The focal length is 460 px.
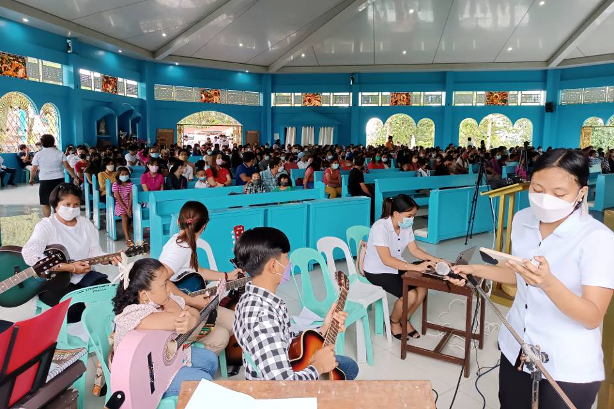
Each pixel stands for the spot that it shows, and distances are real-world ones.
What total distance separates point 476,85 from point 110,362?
21.4m

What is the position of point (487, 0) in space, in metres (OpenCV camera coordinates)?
(5.62, -6.34, 14.37)

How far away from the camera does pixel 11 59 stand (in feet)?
42.3

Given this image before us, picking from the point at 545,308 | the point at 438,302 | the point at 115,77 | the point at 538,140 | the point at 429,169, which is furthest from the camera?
the point at 538,140

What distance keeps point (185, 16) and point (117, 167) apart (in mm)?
8583

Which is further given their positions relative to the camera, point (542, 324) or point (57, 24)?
point (57, 24)

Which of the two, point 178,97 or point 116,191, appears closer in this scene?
point 116,191

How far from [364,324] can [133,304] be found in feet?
6.00

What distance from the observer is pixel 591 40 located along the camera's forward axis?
1698 cm

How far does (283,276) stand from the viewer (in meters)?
2.08

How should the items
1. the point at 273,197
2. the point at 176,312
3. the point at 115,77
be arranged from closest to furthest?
1. the point at 176,312
2. the point at 273,197
3. the point at 115,77

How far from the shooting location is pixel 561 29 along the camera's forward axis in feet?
53.8

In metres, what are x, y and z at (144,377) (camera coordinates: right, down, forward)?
(-0.68, 0.72, 1.93)

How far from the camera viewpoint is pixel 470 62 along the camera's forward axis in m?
19.8

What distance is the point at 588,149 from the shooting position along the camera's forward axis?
45.4ft

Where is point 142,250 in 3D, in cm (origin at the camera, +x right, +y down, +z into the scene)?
(-112, 31, 313)

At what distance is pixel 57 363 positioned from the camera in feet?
8.35

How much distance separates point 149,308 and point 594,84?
853 inches

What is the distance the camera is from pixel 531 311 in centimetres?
164

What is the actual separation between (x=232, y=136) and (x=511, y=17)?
13.0 m

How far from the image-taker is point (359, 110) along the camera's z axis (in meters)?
22.0

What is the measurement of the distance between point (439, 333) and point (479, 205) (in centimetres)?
421
